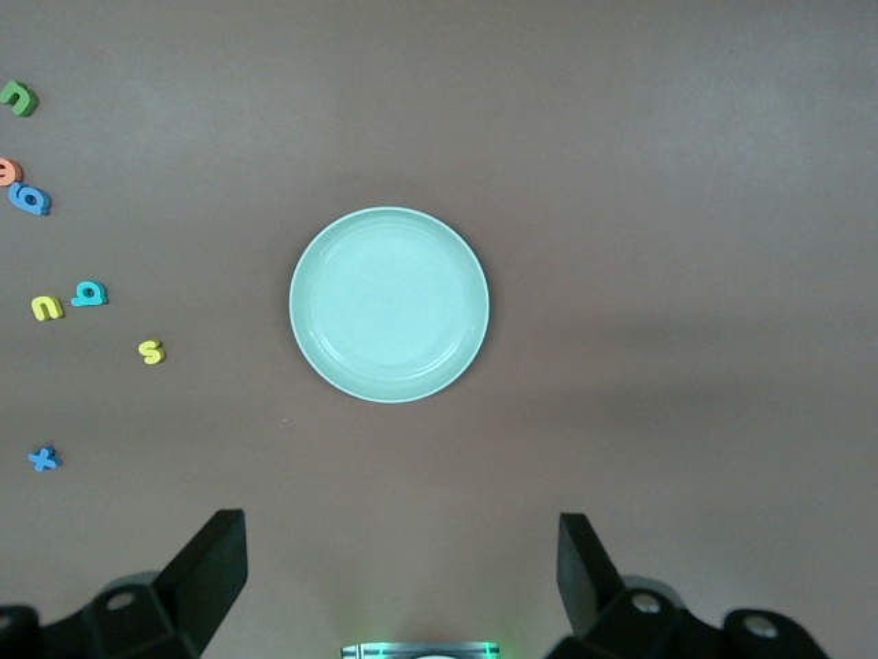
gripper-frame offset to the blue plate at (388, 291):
Left 0.040 m / up 0.056 m / forward 0.390 m
